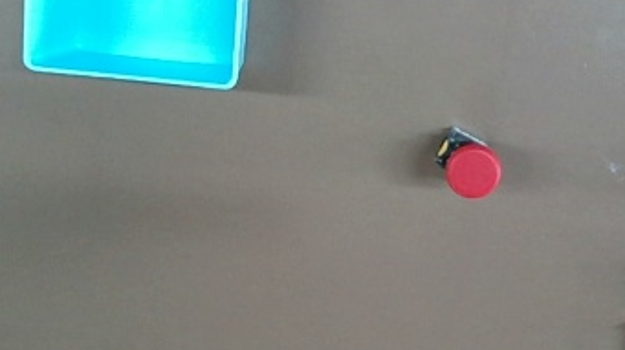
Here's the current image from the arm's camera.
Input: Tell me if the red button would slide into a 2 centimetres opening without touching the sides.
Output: No.
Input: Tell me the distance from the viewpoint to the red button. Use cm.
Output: In this image, the depth of the red button is roughly 50.0 centimetres.
